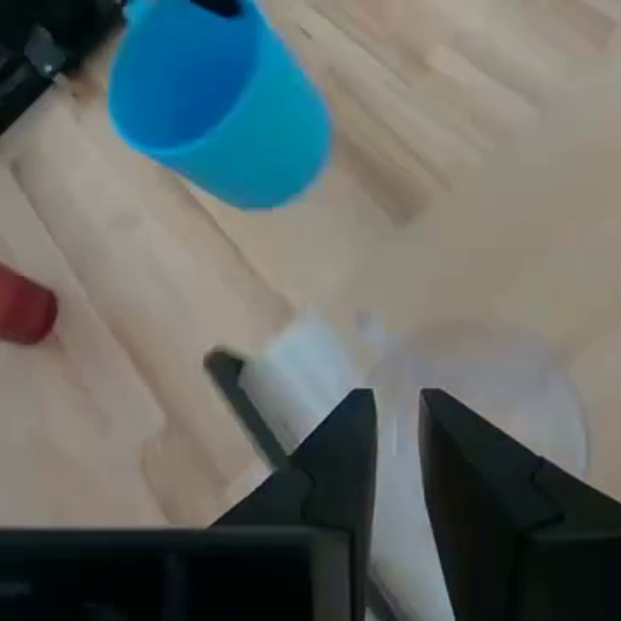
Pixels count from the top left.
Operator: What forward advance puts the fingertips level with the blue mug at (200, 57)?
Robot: About 20.7 cm, forward only.
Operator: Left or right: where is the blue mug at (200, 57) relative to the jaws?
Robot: Left.
